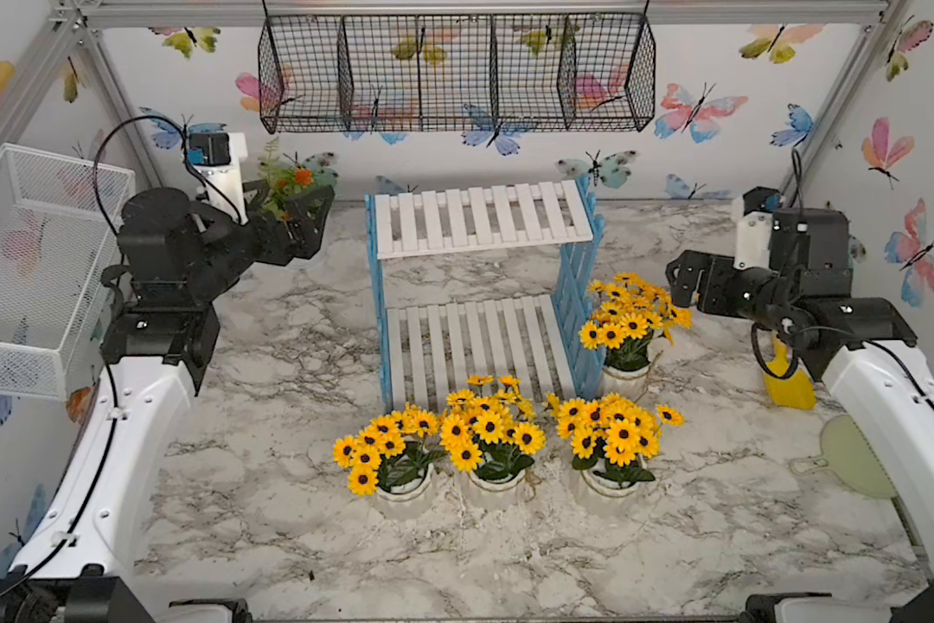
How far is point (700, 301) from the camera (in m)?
0.732
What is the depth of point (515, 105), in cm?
100.3
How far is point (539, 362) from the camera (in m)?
0.999
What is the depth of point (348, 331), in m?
1.055
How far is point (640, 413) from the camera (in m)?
0.795
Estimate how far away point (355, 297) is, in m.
1.104
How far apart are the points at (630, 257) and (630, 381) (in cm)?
29.5
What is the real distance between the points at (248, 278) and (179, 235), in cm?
57.4
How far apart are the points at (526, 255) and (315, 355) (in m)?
0.405
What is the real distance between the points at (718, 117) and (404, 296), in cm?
62.6
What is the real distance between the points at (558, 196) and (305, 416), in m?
0.483
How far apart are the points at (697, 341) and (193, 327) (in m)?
0.789
